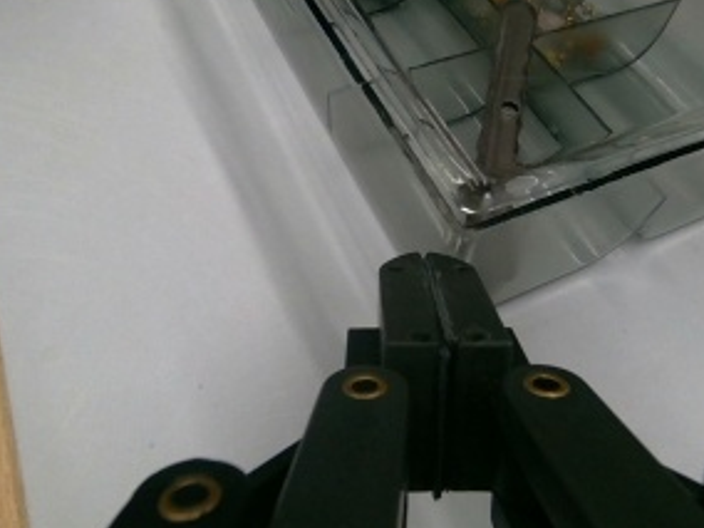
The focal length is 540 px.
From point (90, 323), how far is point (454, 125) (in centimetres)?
11.4

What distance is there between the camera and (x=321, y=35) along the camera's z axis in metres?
0.123

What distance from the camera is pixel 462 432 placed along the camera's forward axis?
76 millimetres

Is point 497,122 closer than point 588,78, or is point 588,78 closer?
point 497,122

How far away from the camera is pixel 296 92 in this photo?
174 mm

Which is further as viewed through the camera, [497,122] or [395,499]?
[497,122]

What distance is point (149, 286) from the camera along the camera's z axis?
13.7 cm

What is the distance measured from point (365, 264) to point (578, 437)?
0.088 meters

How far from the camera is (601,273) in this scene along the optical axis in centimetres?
14.2

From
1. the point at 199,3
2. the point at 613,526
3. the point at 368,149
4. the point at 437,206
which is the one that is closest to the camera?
the point at 613,526

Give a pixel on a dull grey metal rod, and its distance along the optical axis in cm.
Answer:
(504, 88), 14.3 cm

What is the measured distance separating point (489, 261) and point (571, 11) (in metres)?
0.136

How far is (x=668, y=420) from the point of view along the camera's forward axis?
12.2 centimetres

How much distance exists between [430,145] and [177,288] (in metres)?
0.074

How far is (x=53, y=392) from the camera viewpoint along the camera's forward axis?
12.3 cm

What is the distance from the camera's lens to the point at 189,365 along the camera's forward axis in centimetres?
12.7

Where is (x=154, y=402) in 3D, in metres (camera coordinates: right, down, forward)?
(-0.044, 0.031, 0.122)

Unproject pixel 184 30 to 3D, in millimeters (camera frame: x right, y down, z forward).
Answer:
(-58, -81, 189)
